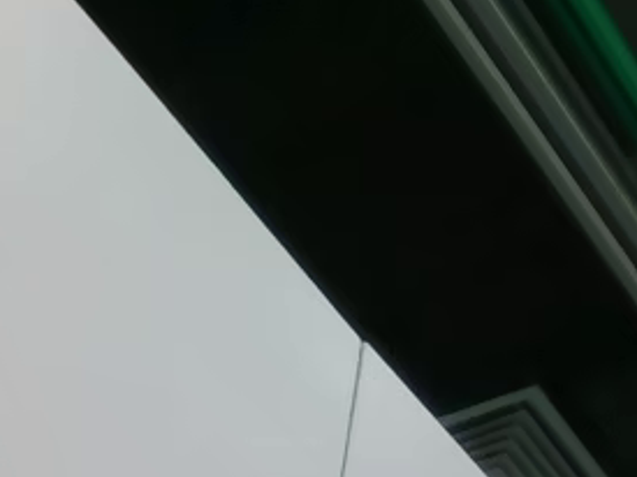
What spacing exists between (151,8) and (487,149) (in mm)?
635

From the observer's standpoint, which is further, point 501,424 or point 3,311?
point 501,424

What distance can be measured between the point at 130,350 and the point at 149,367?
0.051ft

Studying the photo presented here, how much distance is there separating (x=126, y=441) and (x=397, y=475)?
273 millimetres

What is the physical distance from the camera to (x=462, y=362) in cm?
291.1

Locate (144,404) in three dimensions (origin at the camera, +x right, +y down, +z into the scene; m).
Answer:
(-0.090, 0.087, 0.761)

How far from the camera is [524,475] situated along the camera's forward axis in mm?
3148

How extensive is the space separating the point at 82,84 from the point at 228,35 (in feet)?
5.286

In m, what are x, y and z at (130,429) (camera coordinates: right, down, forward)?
(-0.095, 0.097, 0.743)

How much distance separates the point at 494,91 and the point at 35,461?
1.701 meters

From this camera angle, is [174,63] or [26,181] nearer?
[26,181]

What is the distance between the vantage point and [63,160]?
30.31 inches

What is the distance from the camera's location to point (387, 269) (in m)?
2.746

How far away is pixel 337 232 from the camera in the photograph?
2.691 metres

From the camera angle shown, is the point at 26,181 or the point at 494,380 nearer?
the point at 26,181

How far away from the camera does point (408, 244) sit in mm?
2691

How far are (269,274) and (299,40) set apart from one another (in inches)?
59.95

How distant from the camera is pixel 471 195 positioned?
2589 mm

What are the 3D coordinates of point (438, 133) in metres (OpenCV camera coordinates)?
(0.213, -0.187, 2.493)

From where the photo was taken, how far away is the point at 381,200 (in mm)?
2622

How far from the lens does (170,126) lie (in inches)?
34.22

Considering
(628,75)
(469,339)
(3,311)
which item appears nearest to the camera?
(3,311)

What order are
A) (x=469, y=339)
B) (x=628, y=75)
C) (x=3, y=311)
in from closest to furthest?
(x=3, y=311)
(x=628, y=75)
(x=469, y=339)
